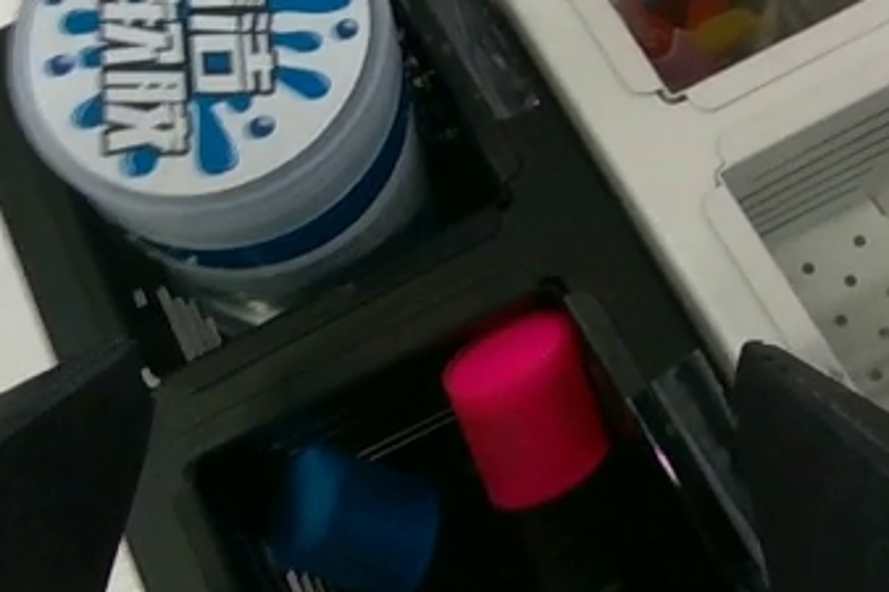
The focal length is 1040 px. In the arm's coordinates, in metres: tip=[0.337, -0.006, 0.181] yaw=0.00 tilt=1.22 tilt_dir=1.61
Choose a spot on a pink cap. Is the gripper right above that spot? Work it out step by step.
Pink cap: at (527, 411)
Spot straight below the gripper: (471, 420)
Offset right in the image ≈ 0.011 m
Offset up in the image ≈ 0.002 m
Image right, in the arm's axes = (cos(yaw), sin(yaw)) = (cos(0.00), sin(0.00)) = (1.000, 0.000)
Image up, in the arm's axes = (-sin(yaw), cos(yaw)) = (0.000, 1.000)
Move = offset right · image right + offset up · image up = 0.011 · (1.000, 0.000) + 0.002 · (0.000, 1.000) = (0.011, 0.002) m
Target = tip + move = (0.337, -0.006) + (0.011, 0.002) = (0.348, -0.004) m
Distance to move = √(0.011² + 0.002²) = 0.011 m
Lined up (within 0.02 m)? 0.011 < 0.02, so yes
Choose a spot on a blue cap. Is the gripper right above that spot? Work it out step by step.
Blue cap: at (356, 522)
Spot straight below the gripper: (471, 420)
Offset right in the image ≈ -0.026 m
Offset up in the image ≈ -0.016 m
Image right, in the arm's axes = (cos(yaw), sin(yaw)) = (cos(0.00), sin(0.00)) = (1.000, 0.000)
Image up, in the arm's axes = (-sin(yaw), cos(yaw)) = (0.000, 1.000)
Move = offset right · image right + offset up · image up = -0.026 · (1.000, 0.000) + (-0.016) · (0.000, 1.000) = (-0.026, -0.016) m
Target = tip + move = (0.337, -0.006) + (-0.026, -0.016) = (0.311, -0.022) m
Distance to move = √((-0.026)² + (-0.016)²) = 0.031 m
Lined up (within 0.02 m)? 0.031 ≥ 0.02, so no
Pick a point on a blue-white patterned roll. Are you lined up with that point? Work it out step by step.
Blue-white patterned roll: at (206, 48)
Spot straight below the gripper: (471, 420)
Offset right in the image ≈ -0.038 m
Offset up in the image ≈ 0.053 m
Image right, in the arm's axes = (cos(yaw), sin(yaw)) = (cos(0.00), sin(0.00)) = (1.000, 0.000)
Image up, in the arm's axes = (-sin(yaw), cos(yaw)) = (0.000, 1.000)
Move = offset right · image right + offset up · image up = -0.038 · (1.000, 0.000) + 0.053 · (0.000, 1.000) = (-0.038, 0.053) m
Target = tip + move = (0.337, -0.006) + (-0.038, 0.053) = (0.299, 0.047) m
Distance to move = √((-0.038)² + 0.053²) = 0.065 m
Lined up (within 0.02 m)? 0.065 ≥ 0.02, so no
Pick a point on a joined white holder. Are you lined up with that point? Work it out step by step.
Joined white holder: at (877, 48)
Spot straight below the gripper: (471, 420)
Offset right in the image ≈ 0.080 m
Offset up in the image ≈ 0.071 m
Image right, in the arm's axes = (cos(yaw), sin(yaw)) = (cos(0.00), sin(0.00)) = (1.000, 0.000)
Image up, in the arm's axes = (-sin(yaw), cos(yaw)) = (0.000, 1.000)
Move = offset right · image right + offset up · image up = 0.080 · (1.000, 0.000) + 0.071 · (0.000, 1.000) = (0.080, 0.071) m
Target = tip + move = (0.337, -0.006) + (0.080, 0.071) = (0.417, 0.065) m
Distance to move = √(0.080² + 0.071²) = 0.107 m
Lined up (within 0.02 m)? 0.107 ≥ 0.02, so no
